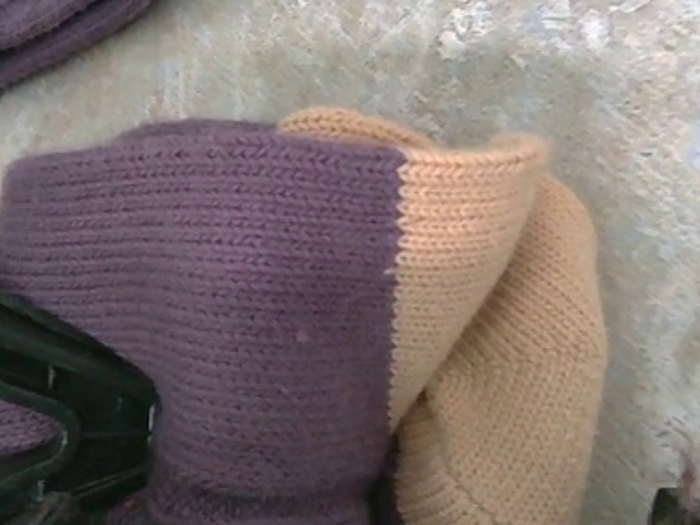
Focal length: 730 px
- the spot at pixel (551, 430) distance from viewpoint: 9.4 centimeters
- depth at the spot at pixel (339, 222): 7.9 centimeters
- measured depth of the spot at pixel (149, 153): 8.5 centimeters
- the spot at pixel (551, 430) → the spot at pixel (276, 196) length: 4.7 centimeters
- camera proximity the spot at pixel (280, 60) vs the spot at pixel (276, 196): the spot at pixel (276, 196)
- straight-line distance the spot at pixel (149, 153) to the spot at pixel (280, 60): 6.4 centimeters
